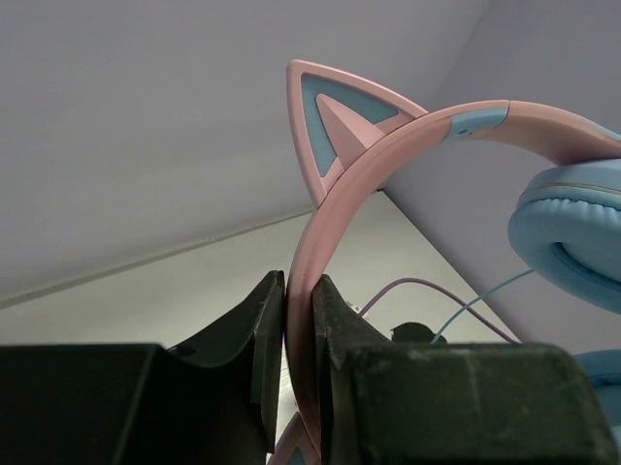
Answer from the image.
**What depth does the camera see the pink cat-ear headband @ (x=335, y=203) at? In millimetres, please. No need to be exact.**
131

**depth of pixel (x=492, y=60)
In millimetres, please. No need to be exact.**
776

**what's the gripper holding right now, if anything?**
it's holding a pair of pink and blue cat-ear headphones by the band.

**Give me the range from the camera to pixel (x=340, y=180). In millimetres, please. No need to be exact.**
132

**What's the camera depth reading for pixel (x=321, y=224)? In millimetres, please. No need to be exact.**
131

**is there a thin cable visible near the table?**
yes, there is

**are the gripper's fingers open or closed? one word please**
closed

